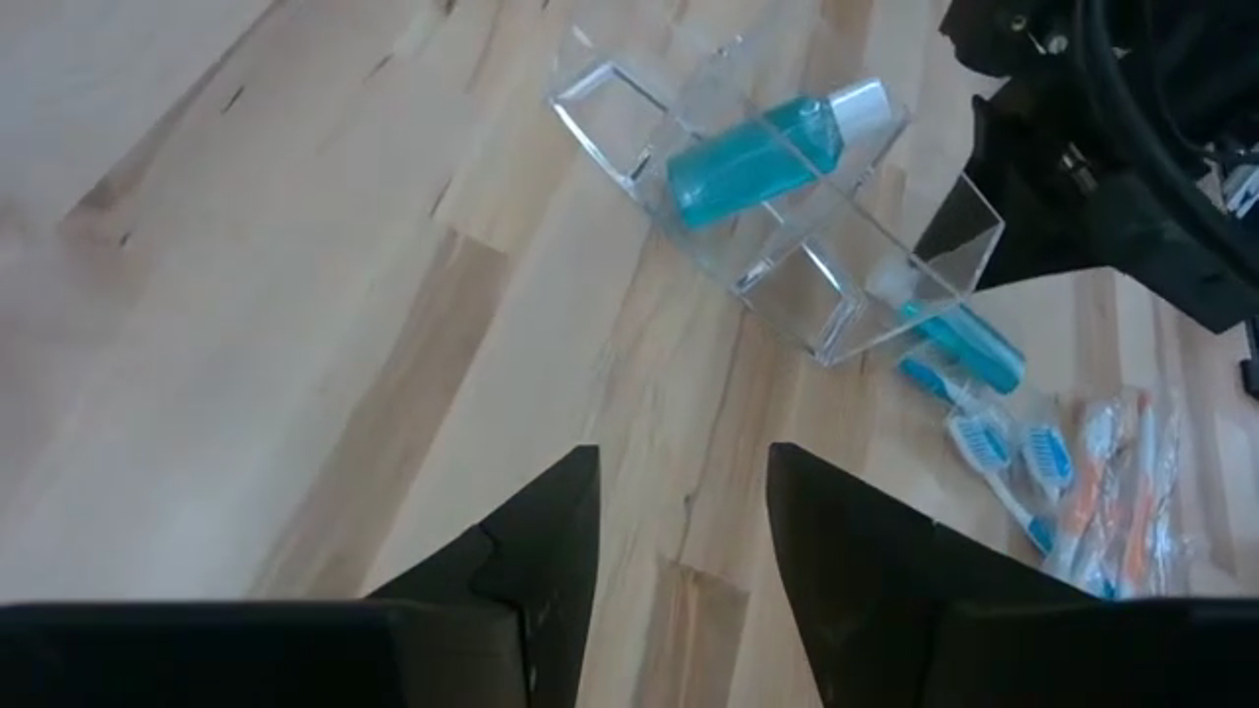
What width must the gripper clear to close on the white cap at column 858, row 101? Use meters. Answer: 0.020
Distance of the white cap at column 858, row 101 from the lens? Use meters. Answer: 0.232
